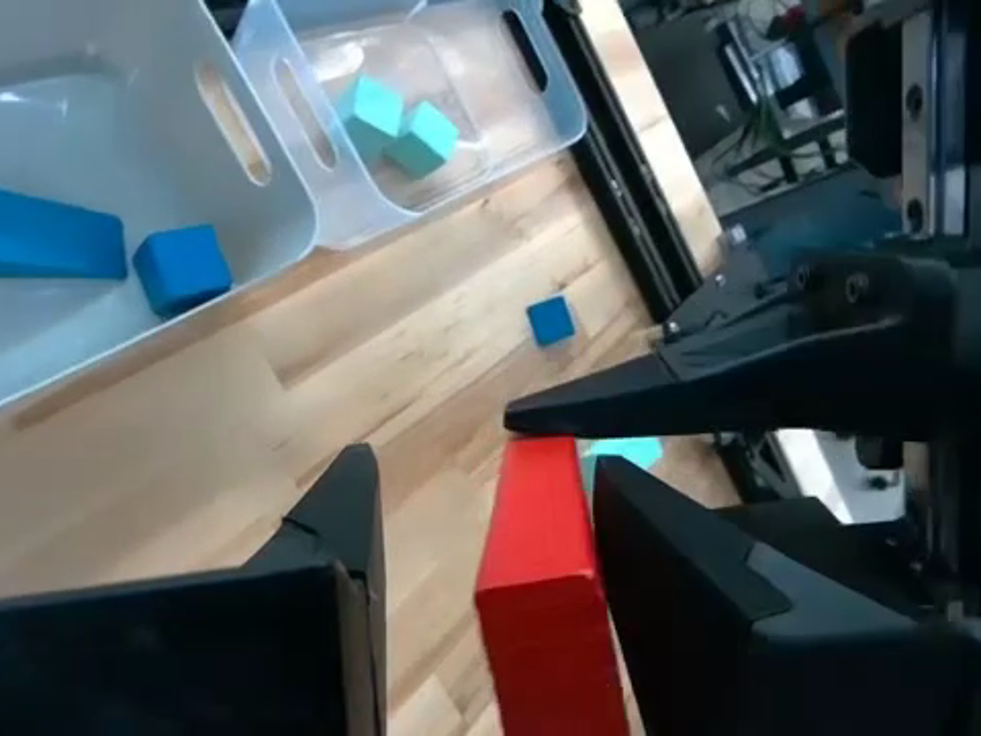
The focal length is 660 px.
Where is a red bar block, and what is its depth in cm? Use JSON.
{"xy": [542, 606], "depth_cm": 7.2}
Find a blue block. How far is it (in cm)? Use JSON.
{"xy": [33, 238], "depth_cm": 26.8}
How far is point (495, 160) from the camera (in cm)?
48.1
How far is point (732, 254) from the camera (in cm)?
65.5
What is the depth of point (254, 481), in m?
0.329
